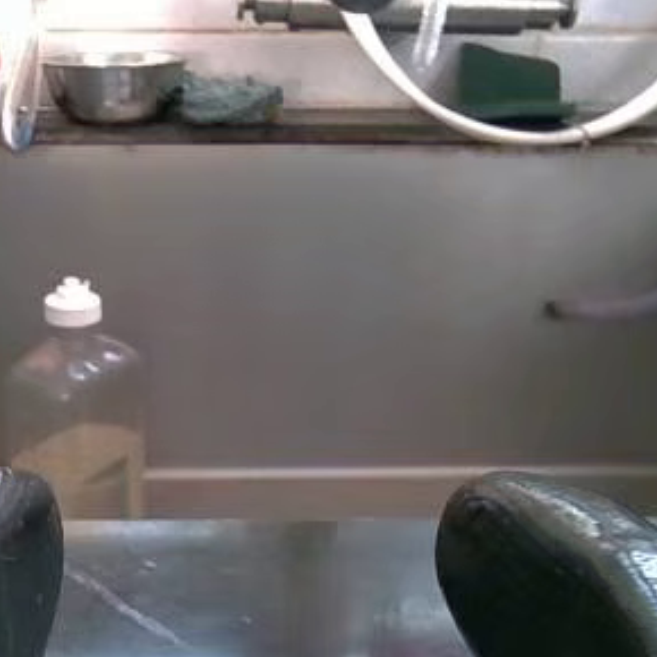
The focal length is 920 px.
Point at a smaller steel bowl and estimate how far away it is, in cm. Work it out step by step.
Location: (98, 87)
Edges: (48, 88), (180, 88)
Span in the image = 180 − 48 = 132 px
True span ≈ 7.4 cm
Distance from the camera = focal length × true span ÷ span in the image = 920 × 7.4 ÷ 132 = 51.6 cm
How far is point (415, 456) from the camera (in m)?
0.60
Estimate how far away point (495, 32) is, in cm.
51.4
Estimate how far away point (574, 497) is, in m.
0.09
